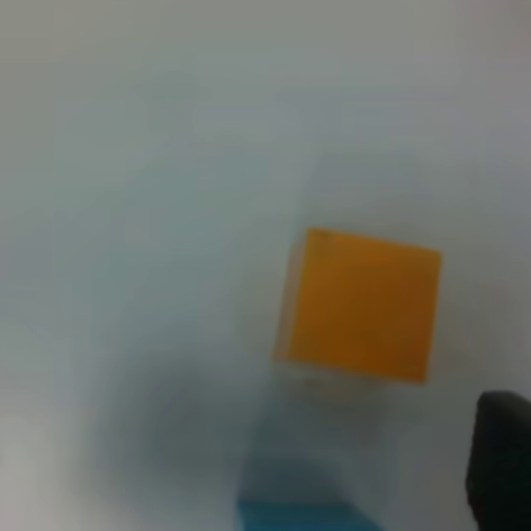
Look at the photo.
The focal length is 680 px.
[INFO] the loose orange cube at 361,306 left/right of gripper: right
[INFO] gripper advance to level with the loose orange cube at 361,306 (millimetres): 77
